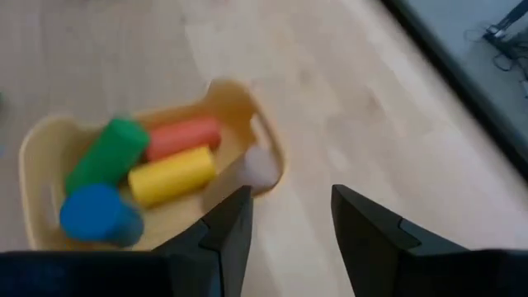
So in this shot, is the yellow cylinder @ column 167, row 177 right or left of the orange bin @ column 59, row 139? right
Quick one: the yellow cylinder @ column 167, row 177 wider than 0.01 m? yes
